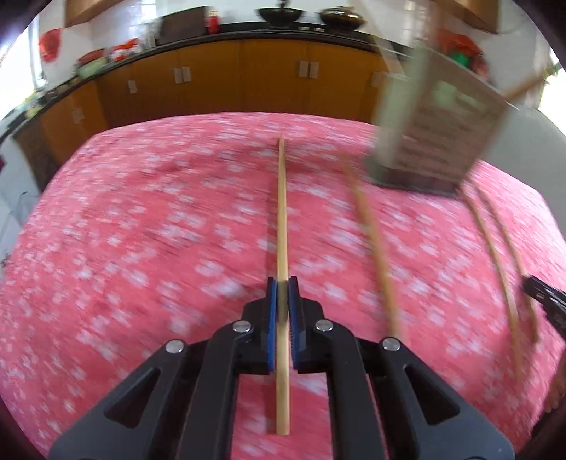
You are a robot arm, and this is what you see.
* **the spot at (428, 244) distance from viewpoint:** 15.1 cm
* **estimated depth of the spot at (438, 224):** 16.8 cm
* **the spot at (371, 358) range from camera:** 6.2 cm
